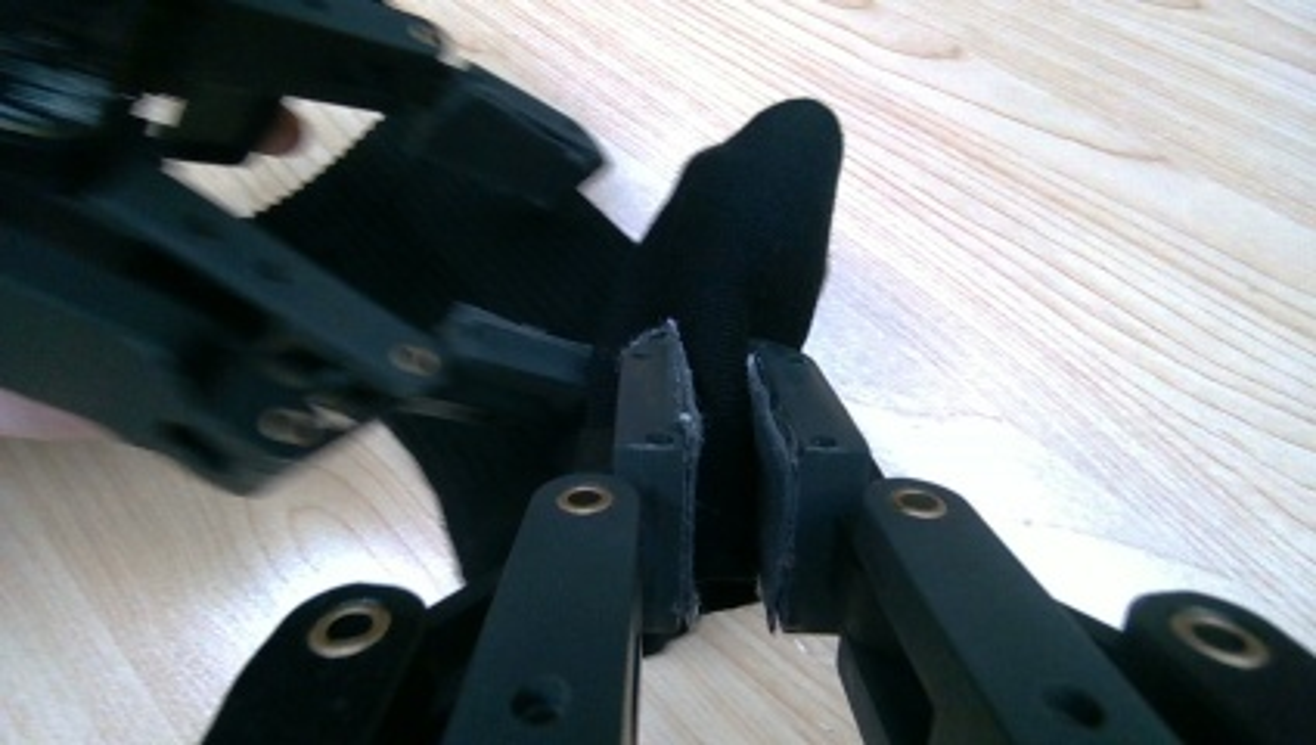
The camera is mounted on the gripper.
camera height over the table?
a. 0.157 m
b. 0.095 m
a
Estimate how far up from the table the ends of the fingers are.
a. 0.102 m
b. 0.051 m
b
